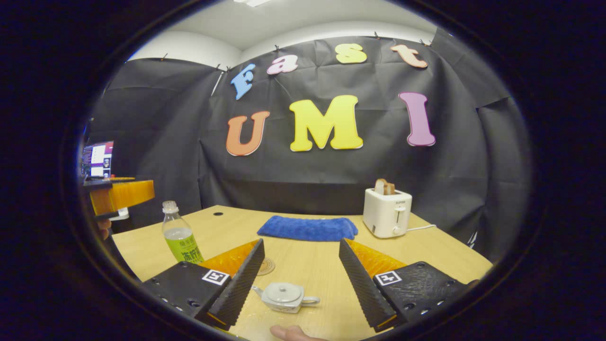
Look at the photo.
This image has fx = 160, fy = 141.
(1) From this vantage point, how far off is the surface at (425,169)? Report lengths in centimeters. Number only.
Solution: 49.9
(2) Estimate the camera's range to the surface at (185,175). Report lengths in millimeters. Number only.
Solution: 865
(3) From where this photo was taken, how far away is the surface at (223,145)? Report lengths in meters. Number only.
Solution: 0.885
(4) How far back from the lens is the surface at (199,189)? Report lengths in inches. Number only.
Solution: 38.4
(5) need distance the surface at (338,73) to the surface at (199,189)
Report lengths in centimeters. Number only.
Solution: 123.7
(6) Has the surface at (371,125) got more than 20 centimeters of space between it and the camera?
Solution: Yes
